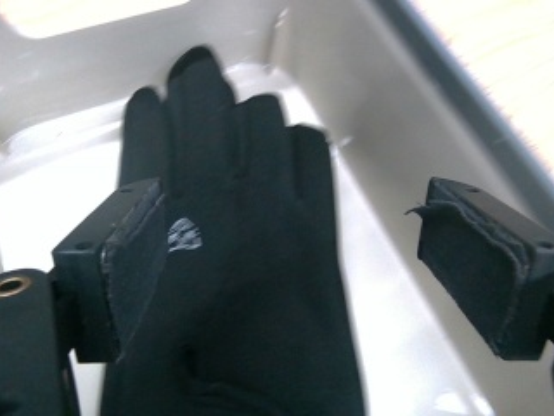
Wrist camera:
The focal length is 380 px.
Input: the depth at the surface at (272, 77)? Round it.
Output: 10 inches
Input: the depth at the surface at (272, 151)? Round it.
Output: 8 inches
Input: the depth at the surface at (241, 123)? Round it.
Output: 9 inches
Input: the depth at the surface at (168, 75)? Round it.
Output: 9 inches
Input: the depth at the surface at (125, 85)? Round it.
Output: 8 inches
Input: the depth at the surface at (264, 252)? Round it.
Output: 8 inches
